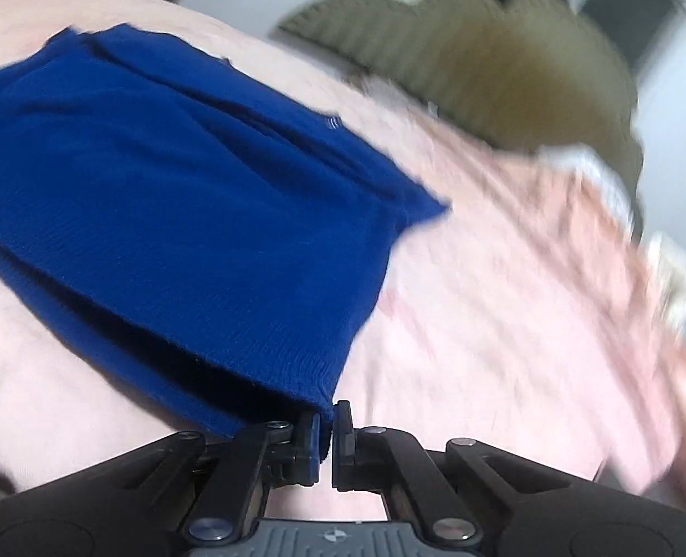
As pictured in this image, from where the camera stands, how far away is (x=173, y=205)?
0.612ft

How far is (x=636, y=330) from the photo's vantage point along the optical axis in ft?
1.66

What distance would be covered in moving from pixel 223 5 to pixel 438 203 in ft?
4.72

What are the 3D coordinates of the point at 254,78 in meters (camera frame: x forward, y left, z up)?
(0.519, 0.121, 0.281)

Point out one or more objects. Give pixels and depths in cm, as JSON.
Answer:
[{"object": "sweater", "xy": [162, 207], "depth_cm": 18.1}]

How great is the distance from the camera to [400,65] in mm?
1458

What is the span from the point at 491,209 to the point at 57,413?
1.983 feet

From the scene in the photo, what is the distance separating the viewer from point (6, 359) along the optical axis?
11.1cm

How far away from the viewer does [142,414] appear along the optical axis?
0.12 m

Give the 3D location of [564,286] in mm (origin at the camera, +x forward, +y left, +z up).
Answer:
(501, -299, -6)

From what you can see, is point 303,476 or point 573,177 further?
point 573,177

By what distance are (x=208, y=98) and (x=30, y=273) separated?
0.925 feet

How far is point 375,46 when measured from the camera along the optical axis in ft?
4.64

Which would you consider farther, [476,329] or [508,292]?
[508,292]

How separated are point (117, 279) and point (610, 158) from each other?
6.912ft

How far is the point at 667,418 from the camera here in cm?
36.5

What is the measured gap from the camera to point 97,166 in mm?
188

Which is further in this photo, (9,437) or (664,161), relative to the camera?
(664,161)
